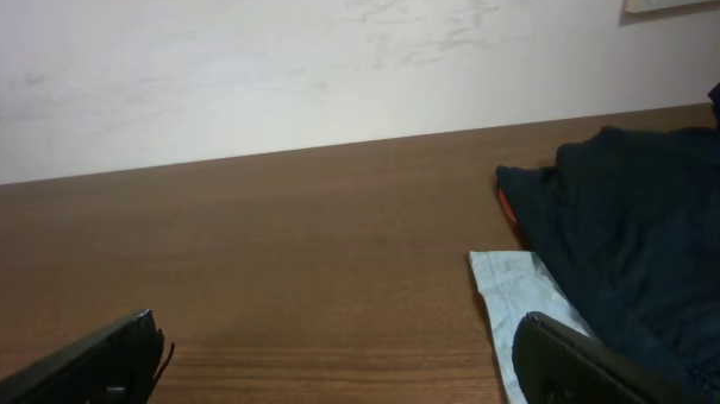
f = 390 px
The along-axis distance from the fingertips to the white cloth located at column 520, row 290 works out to 17.1 cm.
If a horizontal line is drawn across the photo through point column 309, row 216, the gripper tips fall below it.
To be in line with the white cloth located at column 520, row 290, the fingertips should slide 14.4 cm to the right.
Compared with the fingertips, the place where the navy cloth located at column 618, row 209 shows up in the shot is higher.
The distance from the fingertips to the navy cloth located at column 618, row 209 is 34.7 cm.
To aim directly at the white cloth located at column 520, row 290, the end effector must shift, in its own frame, down.
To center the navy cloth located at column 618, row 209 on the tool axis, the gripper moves 24.7 cm to the right and 8.5 cm down.
